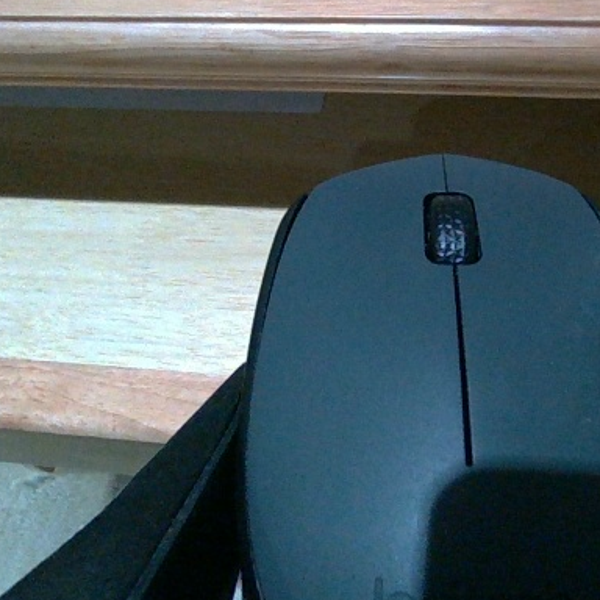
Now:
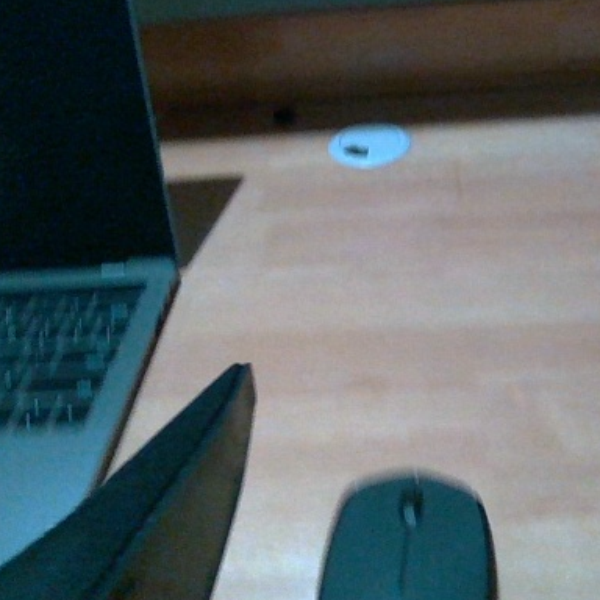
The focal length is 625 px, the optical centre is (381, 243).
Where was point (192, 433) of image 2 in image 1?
on the gripper
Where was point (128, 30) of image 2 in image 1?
out of view
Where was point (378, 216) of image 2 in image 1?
out of view
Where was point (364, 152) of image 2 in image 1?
out of view
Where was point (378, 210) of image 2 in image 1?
out of view
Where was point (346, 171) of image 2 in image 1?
out of view
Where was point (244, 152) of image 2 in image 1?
out of view
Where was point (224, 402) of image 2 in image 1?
on the gripper
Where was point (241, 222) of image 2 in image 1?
out of view
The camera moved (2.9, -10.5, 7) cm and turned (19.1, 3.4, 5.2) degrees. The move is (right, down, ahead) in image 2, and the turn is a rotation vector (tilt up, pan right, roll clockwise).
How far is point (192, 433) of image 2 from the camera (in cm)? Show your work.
Same point in image 1: it moves with the camera, so can't triangulate
Depth: about 8.2 cm
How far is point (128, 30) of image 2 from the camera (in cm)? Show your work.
Same point in image 1: out of view, so can't triangulate
Depth: about 33.5 cm
